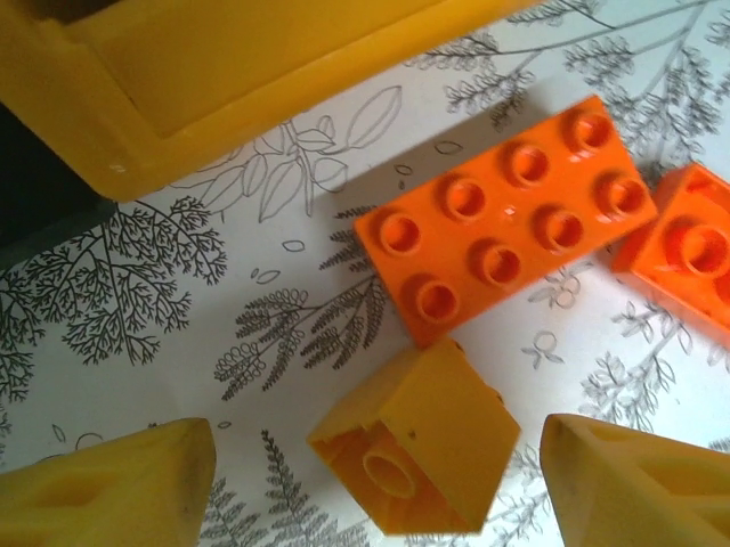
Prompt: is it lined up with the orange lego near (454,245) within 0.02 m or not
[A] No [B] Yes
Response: A

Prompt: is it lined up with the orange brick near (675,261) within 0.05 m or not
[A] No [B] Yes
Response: A

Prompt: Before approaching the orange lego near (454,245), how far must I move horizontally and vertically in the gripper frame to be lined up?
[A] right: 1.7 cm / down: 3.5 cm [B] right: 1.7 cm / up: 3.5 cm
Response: B

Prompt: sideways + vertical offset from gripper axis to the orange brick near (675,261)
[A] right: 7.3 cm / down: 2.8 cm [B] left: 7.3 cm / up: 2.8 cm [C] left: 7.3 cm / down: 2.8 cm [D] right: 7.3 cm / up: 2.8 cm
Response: D

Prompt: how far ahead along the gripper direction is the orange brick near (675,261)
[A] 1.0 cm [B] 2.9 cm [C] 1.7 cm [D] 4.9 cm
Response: B

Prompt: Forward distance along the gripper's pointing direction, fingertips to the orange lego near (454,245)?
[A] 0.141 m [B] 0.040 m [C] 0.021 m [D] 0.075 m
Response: C

